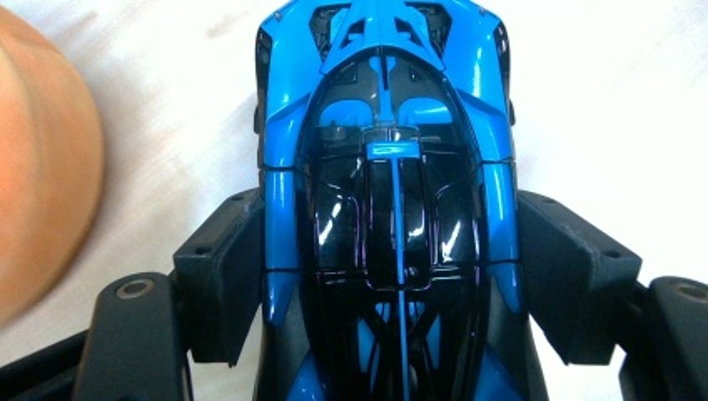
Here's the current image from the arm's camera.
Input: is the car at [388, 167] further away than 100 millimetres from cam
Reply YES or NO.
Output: NO.
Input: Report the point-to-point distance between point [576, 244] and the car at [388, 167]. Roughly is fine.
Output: ~41 millimetres.
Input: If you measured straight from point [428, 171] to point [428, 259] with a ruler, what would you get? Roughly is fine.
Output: ~20 millimetres.
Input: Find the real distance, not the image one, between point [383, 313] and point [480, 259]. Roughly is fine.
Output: ~25 millimetres.
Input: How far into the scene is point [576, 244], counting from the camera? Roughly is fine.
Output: ~69 millimetres.
